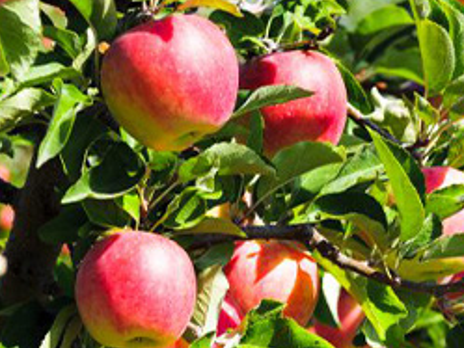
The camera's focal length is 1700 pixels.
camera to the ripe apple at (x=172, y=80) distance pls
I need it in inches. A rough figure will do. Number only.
38
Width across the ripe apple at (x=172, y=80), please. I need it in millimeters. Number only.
76
